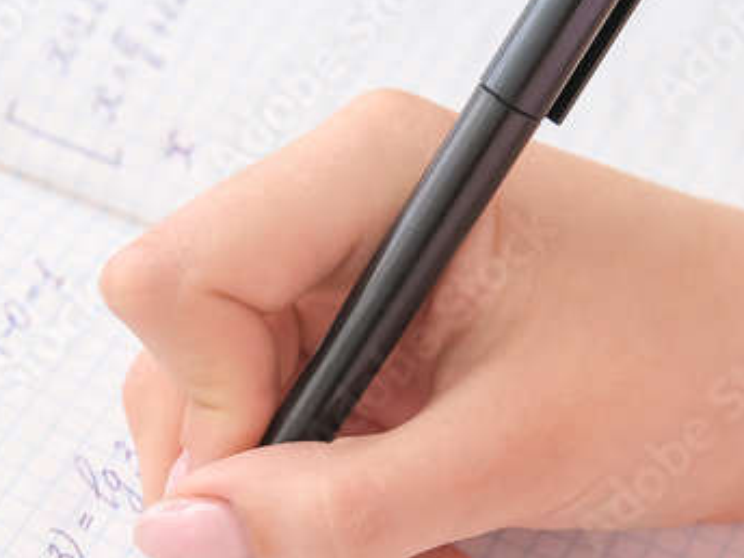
[request] Find the depth of the pen barrel @ x=405, y=271.
A. 478 mm
B. 136 mm
C. 255 mm
D. 73 mm
[reply] C
[request] how far the pen barrel @ x=405, y=271 from the black pen @ x=479, y=152
No need to be exact.
[reply] 19 mm
[request] Give me the range from the camera to the black pen @ x=479, y=152.
A. 247 mm
B. 138 mm
[reply] A
[request] How far from pixel x=182, y=284 is pixel x=628, y=364?
A. 110 mm
B. 64 mm
C. 22 mm
D. 37 mm
[reply] B
[request] How long would a straight line from pixel x=191, y=260 to pixel x=530, y=210 be?
A. 50 mm
B. 84 mm
[reply] A
[request] How far back from the lens is pixel x=191, y=260?
A. 259 mm
B. 133 mm
C. 69 mm
D. 502 mm
[reply] A
